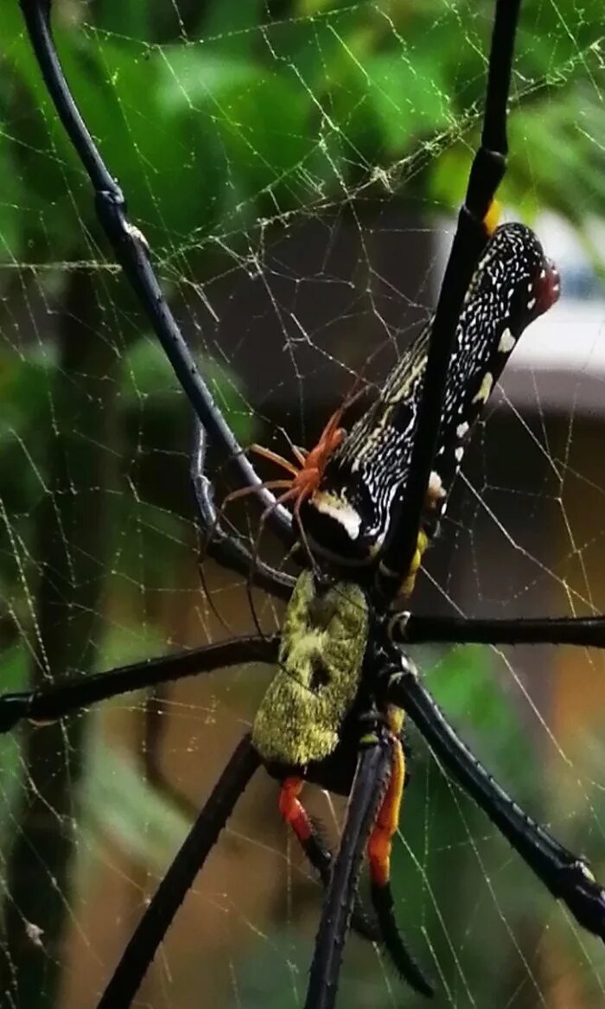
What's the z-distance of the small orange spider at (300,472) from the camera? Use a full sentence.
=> In this image, the depth of the small orange spider at (300,472) is roughly 132 millimeters.
